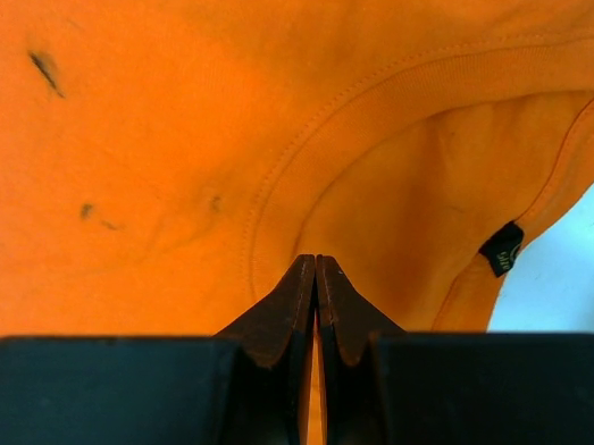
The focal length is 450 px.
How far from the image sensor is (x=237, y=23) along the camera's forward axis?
14.4cm

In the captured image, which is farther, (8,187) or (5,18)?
(8,187)

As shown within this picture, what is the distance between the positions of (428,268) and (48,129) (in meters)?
0.150

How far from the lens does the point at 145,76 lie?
149 mm

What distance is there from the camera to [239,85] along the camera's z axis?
152mm

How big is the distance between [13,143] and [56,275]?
0.183 ft

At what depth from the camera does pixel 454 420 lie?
0.098ft

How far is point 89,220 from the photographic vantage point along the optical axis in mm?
173

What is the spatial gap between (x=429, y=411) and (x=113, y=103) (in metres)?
0.152

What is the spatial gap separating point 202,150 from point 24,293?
0.094 m

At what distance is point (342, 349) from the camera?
73 millimetres

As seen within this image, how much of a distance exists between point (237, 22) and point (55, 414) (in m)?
0.137

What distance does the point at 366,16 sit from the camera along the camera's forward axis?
141 mm

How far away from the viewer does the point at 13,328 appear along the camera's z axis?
180 mm

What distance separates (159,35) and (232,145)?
0.141 feet

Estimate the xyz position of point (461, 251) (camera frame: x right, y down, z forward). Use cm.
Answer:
(6.7, 1.2, 18.1)

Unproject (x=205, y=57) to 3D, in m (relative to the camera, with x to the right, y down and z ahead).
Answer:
(-0.031, -0.056, 0.149)

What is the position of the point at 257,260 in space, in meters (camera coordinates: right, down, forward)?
(-0.015, 0.014, 0.174)

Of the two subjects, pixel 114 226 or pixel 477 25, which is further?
pixel 114 226

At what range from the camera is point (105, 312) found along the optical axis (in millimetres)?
188
